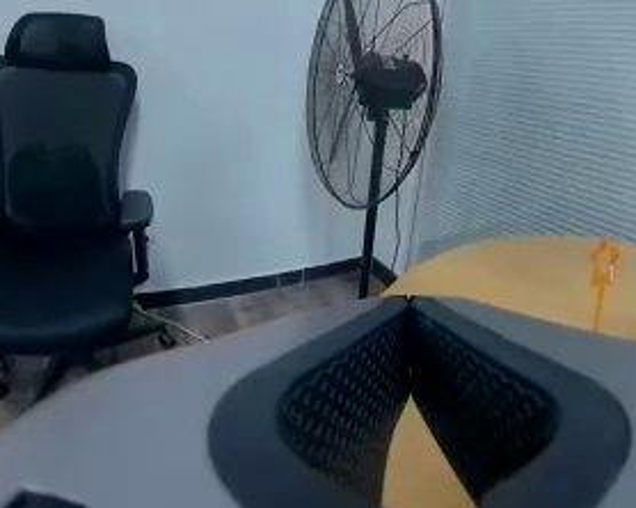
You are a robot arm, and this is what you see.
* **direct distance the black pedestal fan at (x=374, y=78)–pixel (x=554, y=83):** 60.4 cm
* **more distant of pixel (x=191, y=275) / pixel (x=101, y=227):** pixel (x=191, y=275)
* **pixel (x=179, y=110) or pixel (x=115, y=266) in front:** pixel (x=115, y=266)
